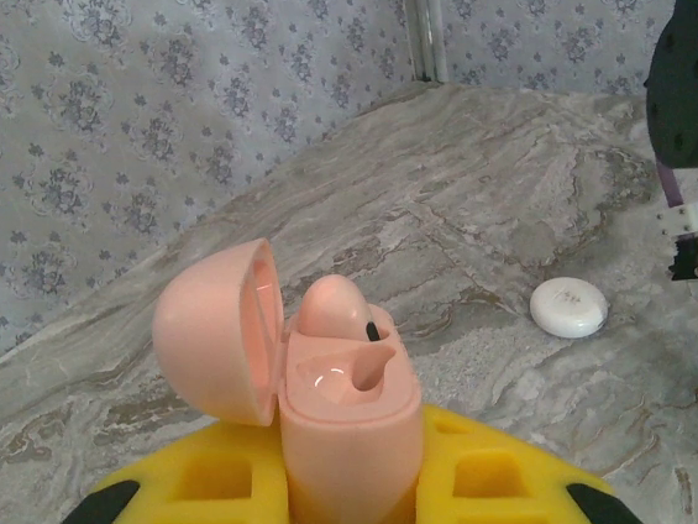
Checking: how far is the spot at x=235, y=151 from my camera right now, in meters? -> around 0.618 meters
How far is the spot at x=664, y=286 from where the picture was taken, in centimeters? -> around 35.1 centimeters
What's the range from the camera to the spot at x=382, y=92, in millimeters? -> around 794 millimeters
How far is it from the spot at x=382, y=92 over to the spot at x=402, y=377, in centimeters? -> around 78.3 centimeters
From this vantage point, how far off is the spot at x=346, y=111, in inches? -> around 29.3 inches
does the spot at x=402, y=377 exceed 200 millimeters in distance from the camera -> no
